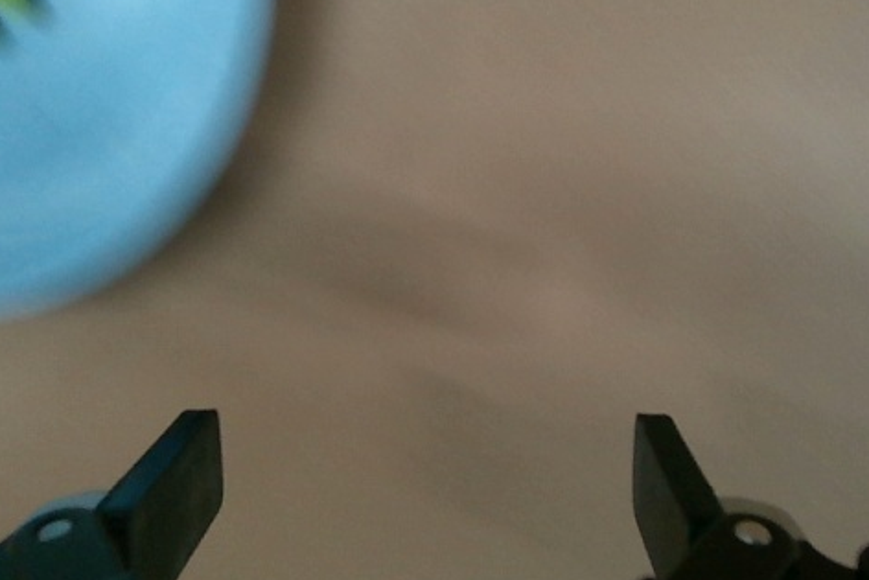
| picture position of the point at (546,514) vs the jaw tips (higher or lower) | lower |
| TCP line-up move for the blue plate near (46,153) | left by 11 cm; up by 7 cm |
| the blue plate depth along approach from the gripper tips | 4 cm |
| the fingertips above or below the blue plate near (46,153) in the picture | below |
